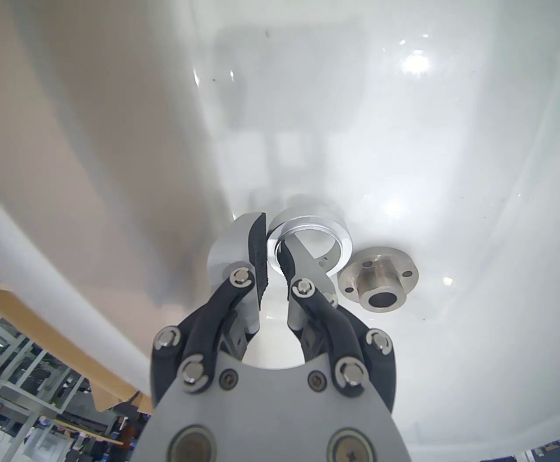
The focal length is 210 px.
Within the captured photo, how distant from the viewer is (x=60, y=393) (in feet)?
8.768

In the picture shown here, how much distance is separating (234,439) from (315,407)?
0.019 meters

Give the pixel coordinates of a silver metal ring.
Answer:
(312, 236)

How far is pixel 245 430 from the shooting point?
0.044 meters

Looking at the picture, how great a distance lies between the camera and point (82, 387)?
2.842 meters

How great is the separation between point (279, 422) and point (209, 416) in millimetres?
16

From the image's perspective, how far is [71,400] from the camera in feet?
8.881

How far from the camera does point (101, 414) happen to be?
2610 mm

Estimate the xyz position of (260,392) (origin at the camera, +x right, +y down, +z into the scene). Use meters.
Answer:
(-0.003, 0.038, 0.049)

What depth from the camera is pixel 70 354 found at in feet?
0.791

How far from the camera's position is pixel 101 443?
103.49 inches

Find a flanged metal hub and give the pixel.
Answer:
(379,285)

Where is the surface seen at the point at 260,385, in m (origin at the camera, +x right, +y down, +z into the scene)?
(-0.003, 0.037, 0.050)

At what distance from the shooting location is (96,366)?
27.4 cm
